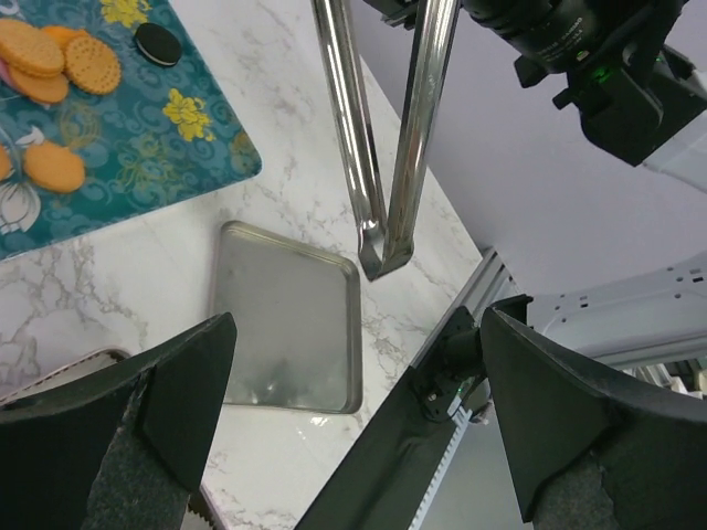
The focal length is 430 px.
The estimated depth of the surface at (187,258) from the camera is 0.406 m.
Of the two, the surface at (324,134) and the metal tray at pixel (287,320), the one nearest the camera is the metal tray at pixel (287,320).
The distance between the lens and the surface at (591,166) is 0.698 m.
